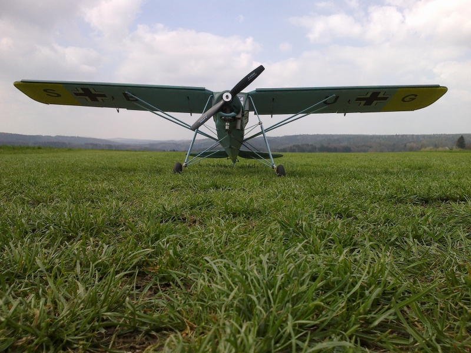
Input: What's the overall length of the propeller (m)? Just the number.
Output: 0.4
Input: Tell me which of the propeller and the airplane wing seen at <116, 94> is more distant from the lens.
Output: airplane wing
Input: So which is larger, the airplane wing seen at <116, 94> or else the yellow wing tip seen at <47, 93>?
Output: airplane wing
Input: Does the airplane fuselage fit in 0.3 meters of space side to side?
Output: yes
Input: What's the camera's distance to the yellow wing tip seen at <47, 93> (m)? Just the number.
Output: 1.5
